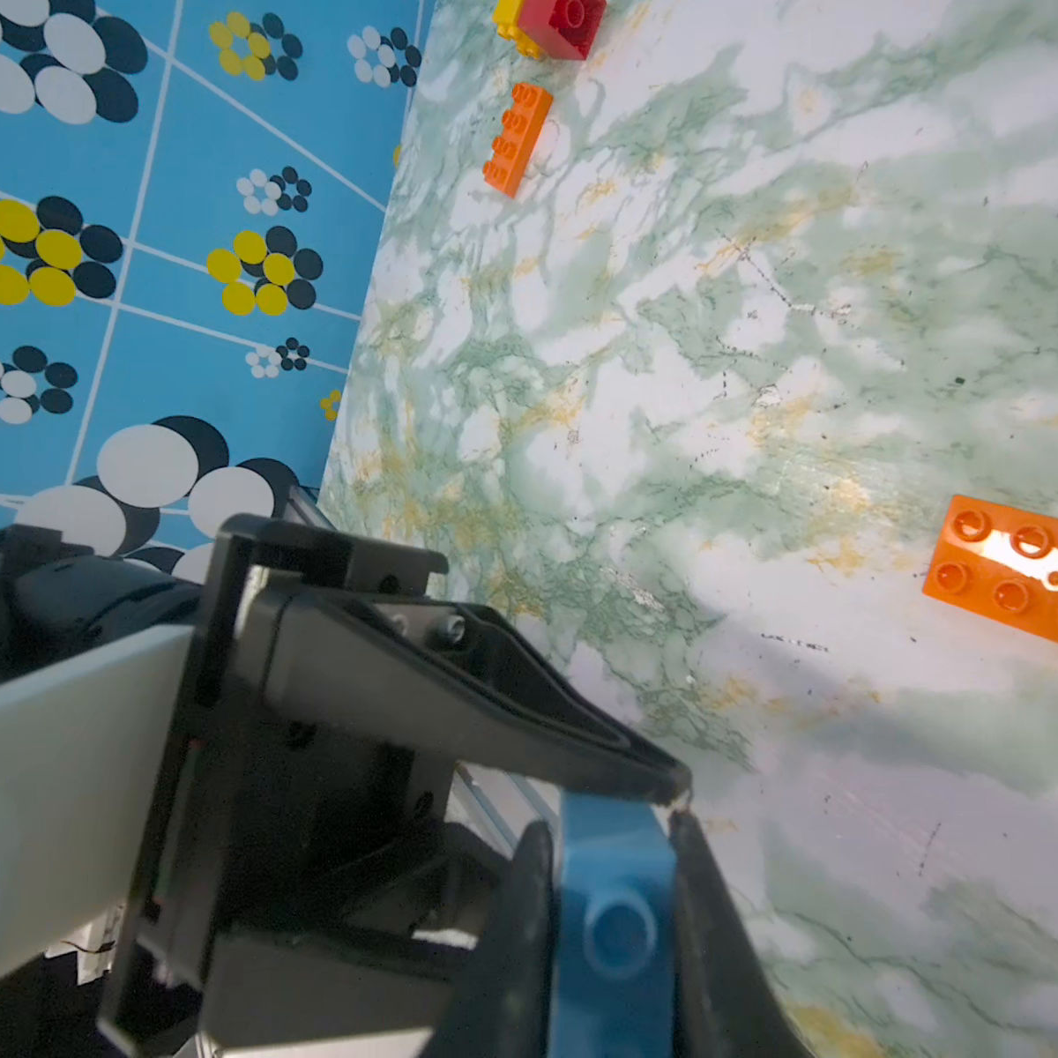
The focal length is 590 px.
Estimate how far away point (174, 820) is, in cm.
11.8
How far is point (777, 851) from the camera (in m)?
0.222
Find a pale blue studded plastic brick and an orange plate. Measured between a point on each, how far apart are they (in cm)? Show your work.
Pale blue studded plastic brick: pixel (615, 967), depth ≈ 7.4 cm
Orange plate: pixel (1032, 570), depth ≈ 17.2 cm
Gap across the image ≈ 13.1 cm
Depth gap = 17.2 - 7.4 = 9.8 cm
Distance = √(gap across the image² + depth gap²) = √(13.1² + 9.8²) = 16.4 cm
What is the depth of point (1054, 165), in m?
0.187
